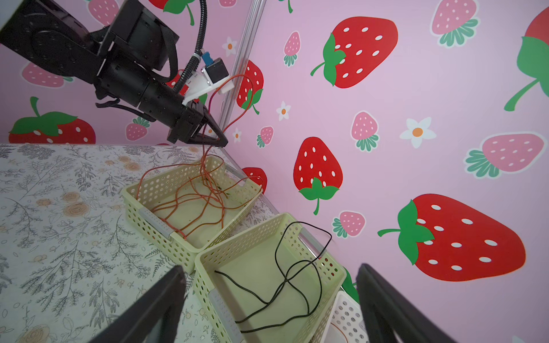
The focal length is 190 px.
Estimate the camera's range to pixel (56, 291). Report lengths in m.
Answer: approx. 0.295 m
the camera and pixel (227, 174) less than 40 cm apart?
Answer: no
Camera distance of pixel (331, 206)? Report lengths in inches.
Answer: approx. 22.4 in
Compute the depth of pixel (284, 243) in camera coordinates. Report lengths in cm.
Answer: approx. 55.7 cm
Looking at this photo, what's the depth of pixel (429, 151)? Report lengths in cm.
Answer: approx. 41.2 cm
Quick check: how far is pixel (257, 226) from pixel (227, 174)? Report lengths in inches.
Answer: approx. 9.0 in
